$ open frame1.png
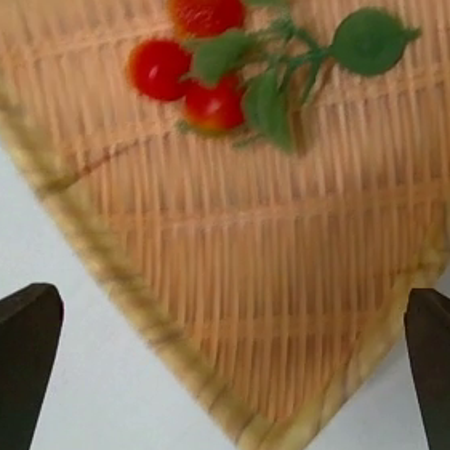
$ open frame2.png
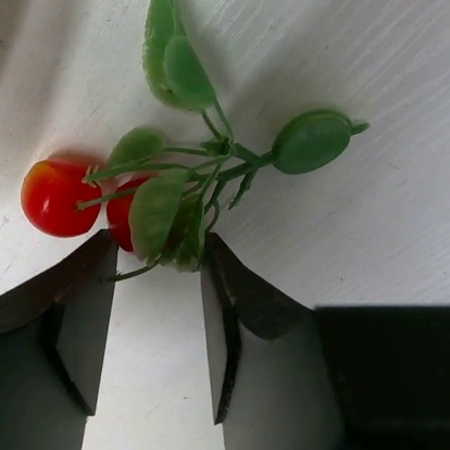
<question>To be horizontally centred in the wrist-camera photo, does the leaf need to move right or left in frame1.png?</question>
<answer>Left</answer>
